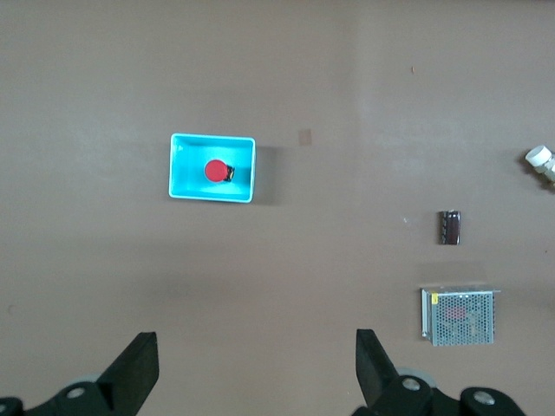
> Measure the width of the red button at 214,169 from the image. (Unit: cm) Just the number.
3.7
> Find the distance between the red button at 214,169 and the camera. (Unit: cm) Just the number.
55.5
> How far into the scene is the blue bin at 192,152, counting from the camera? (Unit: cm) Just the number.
62.8
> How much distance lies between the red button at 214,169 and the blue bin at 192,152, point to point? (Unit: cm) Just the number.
10.1
